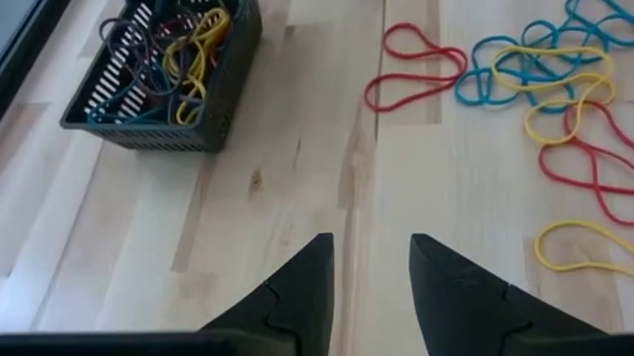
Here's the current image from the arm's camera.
Find the distance between pixel (283, 335) and the camera. Give it in centimetres. Roughly is fine.
6 centimeters

Tell me how far into the scene pixel (24, 126) sits, measured from the camera. Give it in centimetres. Roughly is fine.
38 centimeters

What is the distance between pixel (436, 323) and pixel (267, 308), measured point to point (centimetres)? Roughly is fine.
4 centimeters

How far would I have to move to get from pixel (311, 250) to pixel (283, 335) in a straight line (centimetres)? Roughly is fine.
4 centimeters

Pixel (267, 308) and pixel (311, 250): which of them is farther from the lens?
pixel (311, 250)

I'd like the distance from the camera to pixel (519, 282). Give it in centimetres. Roughly is fine.
21 centimeters

Which object has the greater depth, pixel (436, 323) or pixel (385, 73)?
pixel (385, 73)

